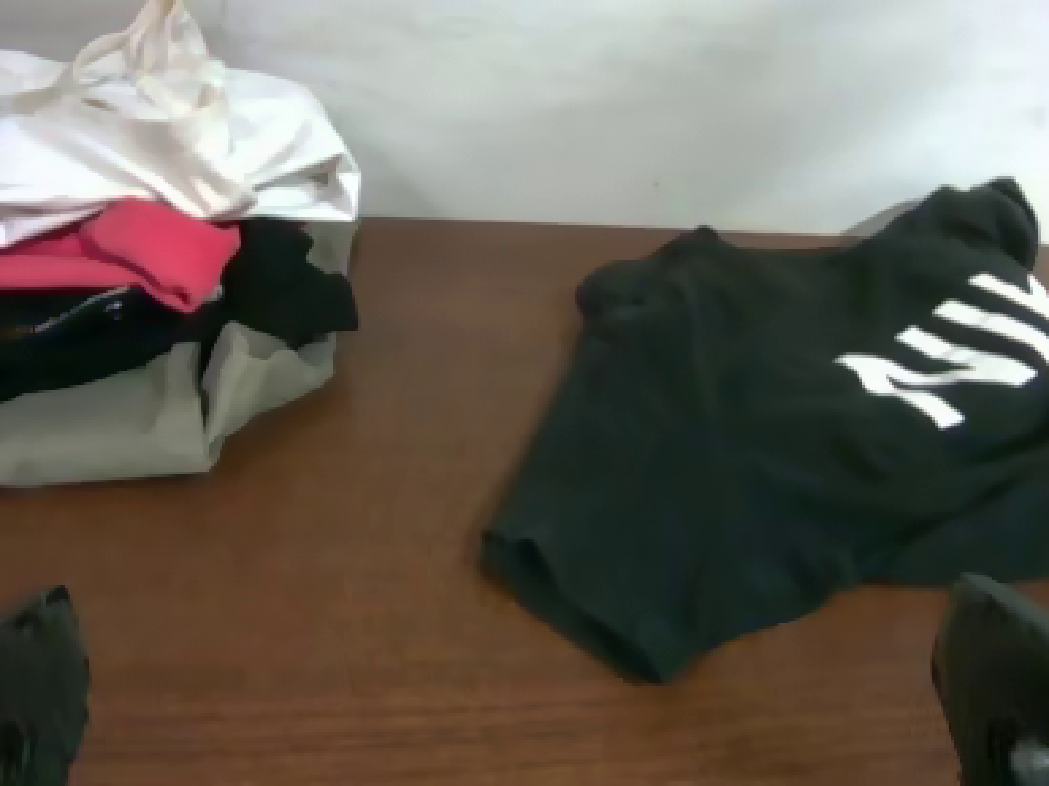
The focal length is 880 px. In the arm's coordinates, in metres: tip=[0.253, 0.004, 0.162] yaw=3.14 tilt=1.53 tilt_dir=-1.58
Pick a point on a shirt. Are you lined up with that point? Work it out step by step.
Shirt: at (814, 478)
Going straight down, the gripper lands: below the picture
Gap right in the picture: about 0.146 m
Gap up in the picture: about 0.241 m
Picture right, in the arm's axes = (cos(yaw), sin(yaw)) = (cos(3.14), sin(3.14)) = (-1.000, 0.002)
Picture up, in the arm's axes = (-sin(yaw), cos(yaw)) = (-0.002, -1.000)
Move = gap right * picture right + gap up * picture up = 0.146 * (-1.000, 0.002) + 0.241 * (-0.002, -1.000) = (-0.146, -0.241) m
New position = tip + move = (0.253, 0.004) + (-0.146, -0.241) = (0.107, -0.237) m
Distance to move = sqrt((-0.146)^2 + (-0.241)^2) = 0.282 m
Lined up (within 0.02 m)? 0.282 >= 0.02, so no
